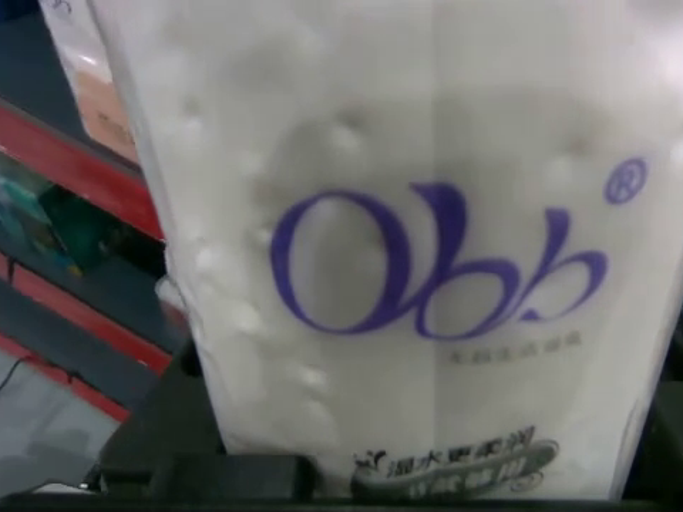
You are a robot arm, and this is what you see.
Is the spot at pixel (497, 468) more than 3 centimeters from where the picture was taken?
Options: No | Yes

Yes

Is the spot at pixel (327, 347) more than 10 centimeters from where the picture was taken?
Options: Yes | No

No

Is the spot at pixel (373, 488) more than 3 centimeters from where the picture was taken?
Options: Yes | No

Yes

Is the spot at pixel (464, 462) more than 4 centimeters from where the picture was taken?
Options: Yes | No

Yes

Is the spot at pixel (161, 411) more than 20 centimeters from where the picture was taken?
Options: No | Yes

No

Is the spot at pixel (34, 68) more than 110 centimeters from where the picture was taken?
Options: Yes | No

No

